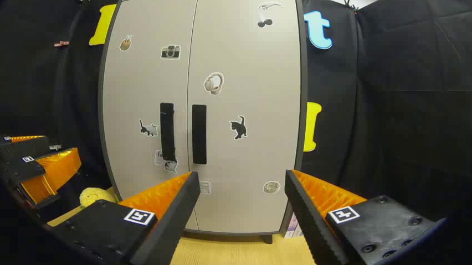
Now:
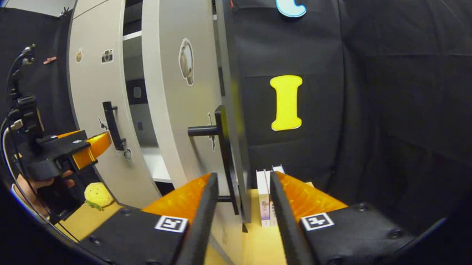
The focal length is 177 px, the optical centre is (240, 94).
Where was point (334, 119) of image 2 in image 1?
[341, 145]
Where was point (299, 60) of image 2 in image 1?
[320, 89]
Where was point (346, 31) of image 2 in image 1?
[362, 66]
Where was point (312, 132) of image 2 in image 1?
[322, 155]
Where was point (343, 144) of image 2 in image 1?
[346, 168]
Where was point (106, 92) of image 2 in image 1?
[161, 92]
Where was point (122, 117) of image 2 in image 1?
[178, 123]
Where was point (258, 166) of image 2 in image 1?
hidden
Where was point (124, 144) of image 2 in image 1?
[175, 153]
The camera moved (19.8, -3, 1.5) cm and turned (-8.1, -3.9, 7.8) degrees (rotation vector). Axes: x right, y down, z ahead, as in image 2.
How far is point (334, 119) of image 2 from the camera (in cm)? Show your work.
Match in image 1: (341, 145)
Lens distortion: too large to triangulate
Depth by eye ≈ 94.5 cm
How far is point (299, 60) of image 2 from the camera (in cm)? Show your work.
Match in image 1: (320, 89)
Lens distortion: too large to triangulate
Depth by eye ≈ 88.5 cm
